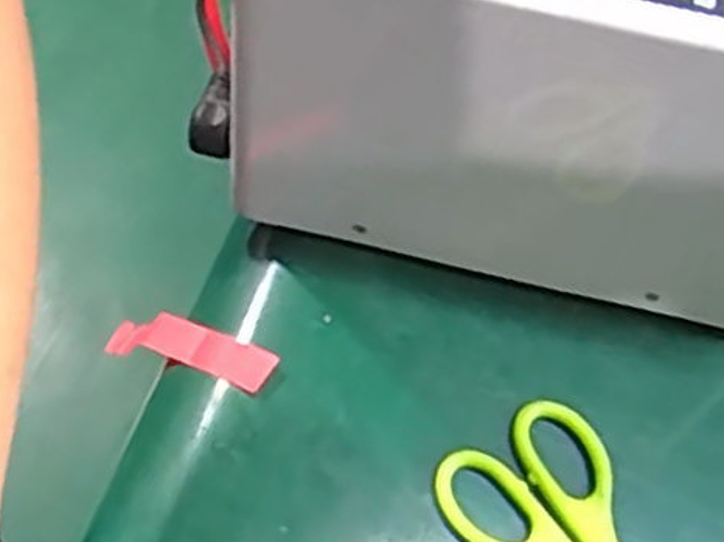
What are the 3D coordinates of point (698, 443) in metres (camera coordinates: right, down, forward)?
(0.118, 0.060, 0.393)

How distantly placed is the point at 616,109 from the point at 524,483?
0.135 meters

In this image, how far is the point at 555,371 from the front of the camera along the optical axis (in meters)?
0.401

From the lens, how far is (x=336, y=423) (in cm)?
38.9

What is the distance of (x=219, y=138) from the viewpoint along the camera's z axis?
399 mm

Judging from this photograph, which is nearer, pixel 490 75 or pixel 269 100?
pixel 490 75

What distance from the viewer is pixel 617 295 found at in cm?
40.7

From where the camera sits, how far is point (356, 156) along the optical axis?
0.370 metres

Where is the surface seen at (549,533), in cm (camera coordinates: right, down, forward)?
(6.2, 8.7, 37.1)

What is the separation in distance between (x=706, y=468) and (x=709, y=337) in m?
0.053

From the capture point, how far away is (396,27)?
31.0 cm

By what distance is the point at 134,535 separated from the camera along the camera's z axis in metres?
0.367

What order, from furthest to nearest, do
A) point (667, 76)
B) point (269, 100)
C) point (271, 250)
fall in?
point (271, 250) → point (269, 100) → point (667, 76)

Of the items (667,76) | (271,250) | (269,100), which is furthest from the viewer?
(271,250)

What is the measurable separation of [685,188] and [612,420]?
9.5 centimetres

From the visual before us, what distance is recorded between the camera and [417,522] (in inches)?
14.63

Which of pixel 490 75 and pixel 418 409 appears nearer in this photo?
pixel 490 75

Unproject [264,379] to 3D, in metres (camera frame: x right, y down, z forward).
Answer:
(-0.035, 0.039, 0.392)

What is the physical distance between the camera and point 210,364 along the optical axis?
1.309 ft

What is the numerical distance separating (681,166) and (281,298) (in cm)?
15.4

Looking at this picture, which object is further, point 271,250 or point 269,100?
point 271,250

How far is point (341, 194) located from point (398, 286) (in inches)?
1.87

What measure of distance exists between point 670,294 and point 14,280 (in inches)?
9.48
